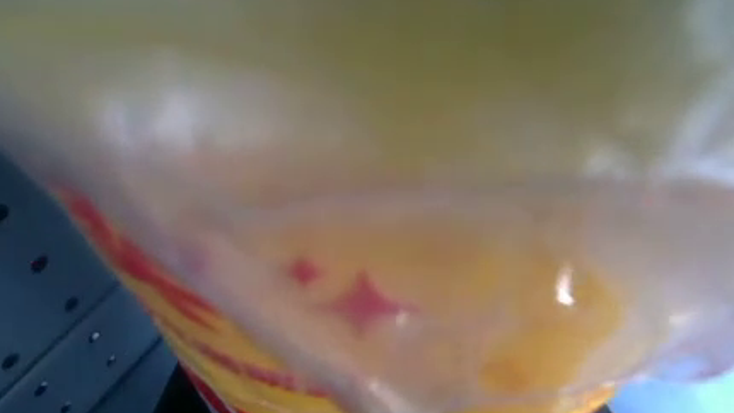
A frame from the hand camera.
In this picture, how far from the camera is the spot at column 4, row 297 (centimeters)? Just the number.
14.4
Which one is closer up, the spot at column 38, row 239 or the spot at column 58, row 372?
spot at column 38, row 239
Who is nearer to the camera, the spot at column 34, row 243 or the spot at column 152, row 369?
spot at column 34, row 243
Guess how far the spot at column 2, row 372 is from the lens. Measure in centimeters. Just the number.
15.6
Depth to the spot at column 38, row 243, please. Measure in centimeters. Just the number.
14.7
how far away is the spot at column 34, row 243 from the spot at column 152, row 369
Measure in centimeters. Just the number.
10.1
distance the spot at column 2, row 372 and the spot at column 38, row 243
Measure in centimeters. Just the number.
4.5
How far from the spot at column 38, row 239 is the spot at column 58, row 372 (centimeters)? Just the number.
6.1
